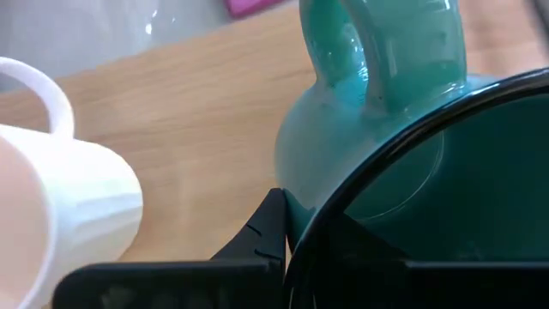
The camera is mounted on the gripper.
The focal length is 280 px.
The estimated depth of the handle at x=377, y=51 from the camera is 7.7 cm.
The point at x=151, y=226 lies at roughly 19.1 cm from the camera.
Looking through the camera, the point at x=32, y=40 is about 34.8 cm away.
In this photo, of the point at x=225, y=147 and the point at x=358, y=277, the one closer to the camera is the point at x=358, y=277.
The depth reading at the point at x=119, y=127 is 19.5 cm.
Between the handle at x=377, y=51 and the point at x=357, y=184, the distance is 3.8 cm.
